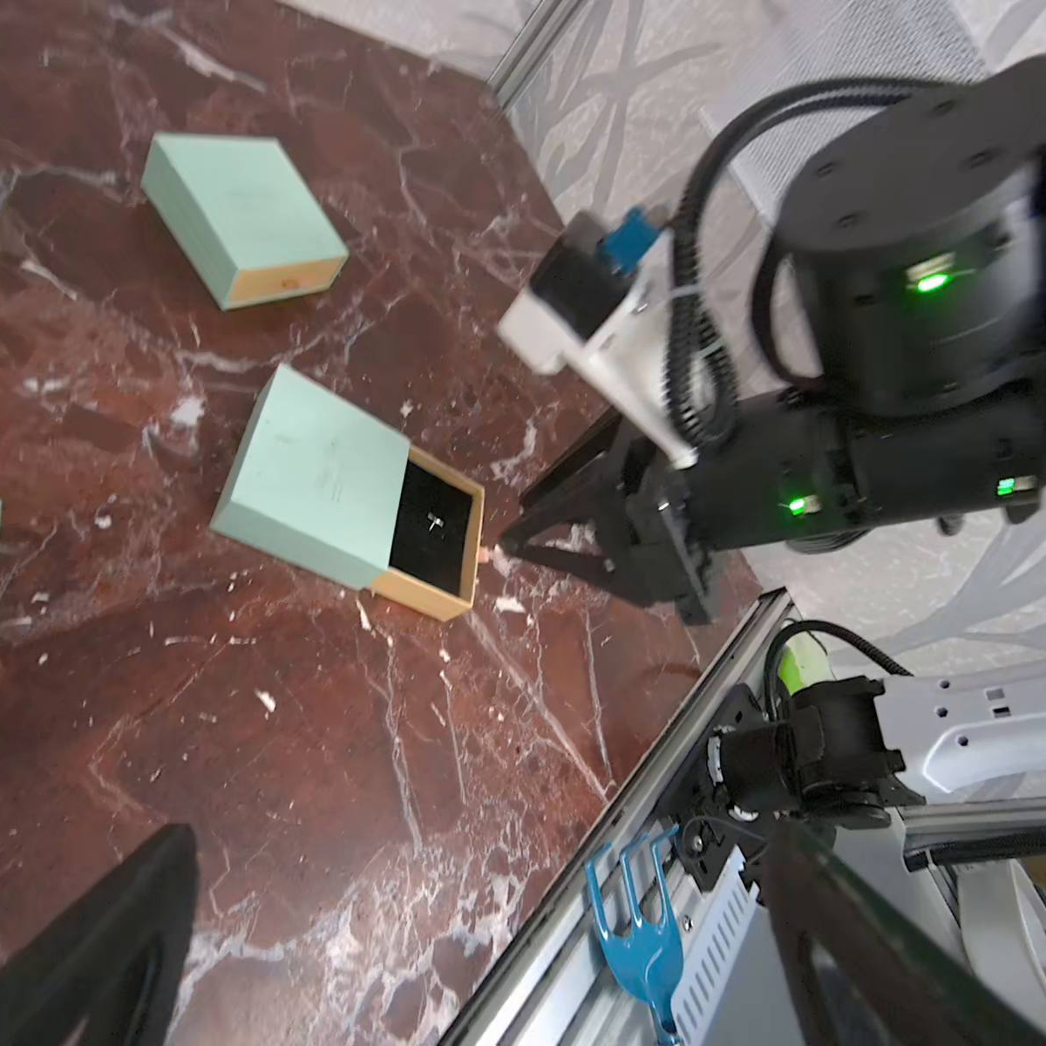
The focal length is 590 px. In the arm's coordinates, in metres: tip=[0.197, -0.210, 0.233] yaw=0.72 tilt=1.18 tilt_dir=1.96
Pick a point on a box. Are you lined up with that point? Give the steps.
Box: at (265, 248)
Where the gripper would land if lowered vertically: (147, 909)
Offset right in the picture ≈ -0.038 m, after correcting for the viewing angle (in raw pixels, the point is right of the landing spot)
Offset up in the picture ≈ 0.328 m
Picture right, in the arm's axes = (cos(yaw), sin(yaw)) = (cos(0.72), sin(0.72)) = (0.752, 0.659)
Picture up, in the arm's axes = (-sin(yaw), cos(yaw)) = (-0.659, 0.752)
Move = offset right × picture right + offset up × picture up = -0.038 × (0.752, 0.659) + 0.328 × (-0.659, 0.752) = (-0.245, 0.222) m
New position = tip + move = (0.197, -0.210) + (-0.245, 0.222) = (-0.048, 0.012) m
Distance to move = √((-0.245)² + 0.222²) = 0.331 m
Lined up (within 0.02 m)? 0.331 ≥ 0.02, so no
